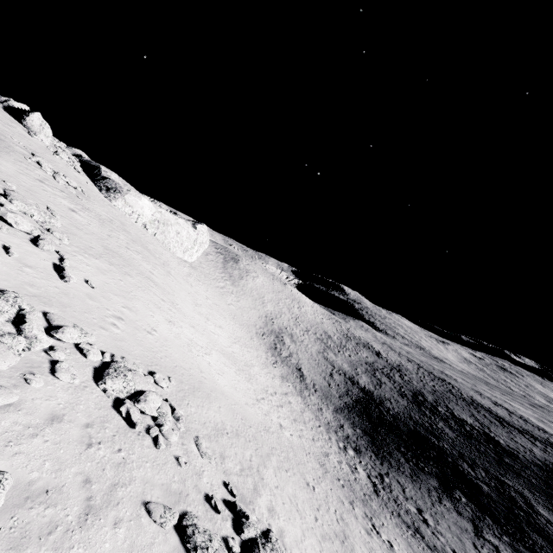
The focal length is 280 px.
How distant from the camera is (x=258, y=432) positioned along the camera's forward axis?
20578 mm

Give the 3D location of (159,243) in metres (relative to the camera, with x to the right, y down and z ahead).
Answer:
(-19.43, -5.52, 45.88)

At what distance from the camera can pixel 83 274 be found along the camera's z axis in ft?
53.0

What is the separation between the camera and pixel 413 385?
6575 cm

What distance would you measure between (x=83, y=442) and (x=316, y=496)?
16.6 meters

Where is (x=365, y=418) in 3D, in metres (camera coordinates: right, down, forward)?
(14.20, 22.80, 44.34)

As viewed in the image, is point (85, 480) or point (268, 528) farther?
point (268, 528)

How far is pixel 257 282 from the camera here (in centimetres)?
7369

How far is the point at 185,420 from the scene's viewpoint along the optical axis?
43.7 ft

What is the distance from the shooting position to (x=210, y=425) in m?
15.0

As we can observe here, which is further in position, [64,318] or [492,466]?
[492,466]

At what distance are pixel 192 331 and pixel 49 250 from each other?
13.1 m

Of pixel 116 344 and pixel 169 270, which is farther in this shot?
pixel 169 270

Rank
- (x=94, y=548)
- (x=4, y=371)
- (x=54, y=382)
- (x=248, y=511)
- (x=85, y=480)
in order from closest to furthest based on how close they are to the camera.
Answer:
(x=94, y=548) → (x=85, y=480) → (x=4, y=371) → (x=54, y=382) → (x=248, y=511)

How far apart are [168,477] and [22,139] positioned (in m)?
36.9

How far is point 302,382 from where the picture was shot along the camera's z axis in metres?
47.0

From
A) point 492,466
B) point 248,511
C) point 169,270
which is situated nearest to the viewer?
point 248,511

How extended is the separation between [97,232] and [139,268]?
14.6ft

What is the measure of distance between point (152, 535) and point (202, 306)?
1316 inches

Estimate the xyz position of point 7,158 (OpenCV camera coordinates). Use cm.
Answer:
(-2029, -889, 2084)

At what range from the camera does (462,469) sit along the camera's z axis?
123ft

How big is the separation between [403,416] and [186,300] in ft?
140

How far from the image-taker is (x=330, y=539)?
14.2 m
